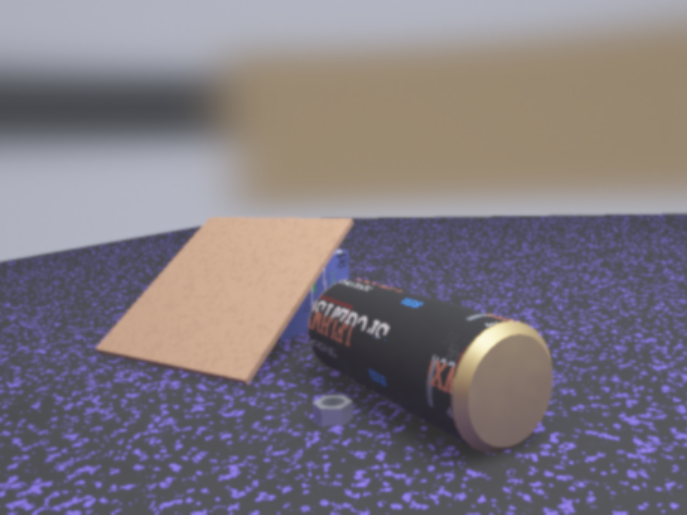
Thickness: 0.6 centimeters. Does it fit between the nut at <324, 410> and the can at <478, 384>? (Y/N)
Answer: Y
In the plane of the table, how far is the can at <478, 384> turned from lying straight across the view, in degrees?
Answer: 61
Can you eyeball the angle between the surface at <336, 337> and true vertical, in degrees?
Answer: 9
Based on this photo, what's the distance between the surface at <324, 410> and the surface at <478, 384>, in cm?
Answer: 8.0
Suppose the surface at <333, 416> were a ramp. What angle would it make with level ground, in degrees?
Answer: 88
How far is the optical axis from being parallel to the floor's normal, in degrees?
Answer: 82
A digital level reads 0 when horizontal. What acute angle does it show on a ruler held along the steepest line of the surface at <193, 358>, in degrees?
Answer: 36
